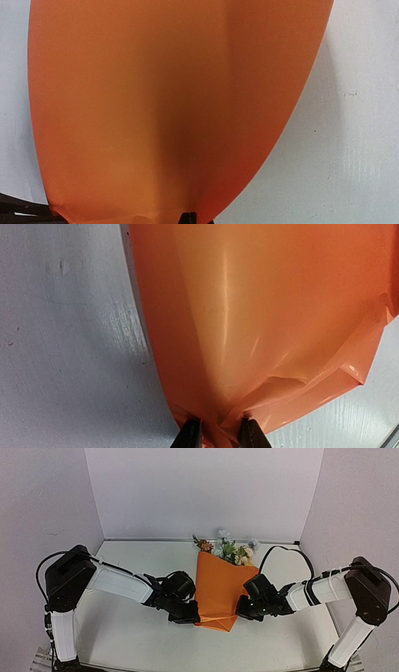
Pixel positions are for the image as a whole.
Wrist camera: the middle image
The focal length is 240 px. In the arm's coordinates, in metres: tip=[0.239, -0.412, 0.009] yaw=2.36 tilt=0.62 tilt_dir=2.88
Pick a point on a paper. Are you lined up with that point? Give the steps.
Paper: pixel (286, 266)
Going straight down, the gripper lands at: (223, 427)
Error right in the picture: about 0.034 m
Error up in the picture: about 0.066 m
Picture right, in the arm's axes = (cos(yaw), sin(yaw)) = (cos(2.36), sin(2.36)) = (-0.710, 0.704)
Picture up, in the arm's axes = (-sin(yaw), cos(yaw)) = (-0.704, -0.710)
Move = error right * picture right + error up * picture up = 0.034 * (-0.710, 0.704) + 0.066 * (-0.704, -0.710) = (-0.071, -0.023) m
Target = tip + move = (0.239, -0.412) + (-0.071, -0.023) = (0.168, -0.435) m
Length of the move = sqrt((-0.071)^2 + (-0.023)^2) = 0.075 m
Lined up (within 0.02 m)? 0.075 >= 0.02, so no
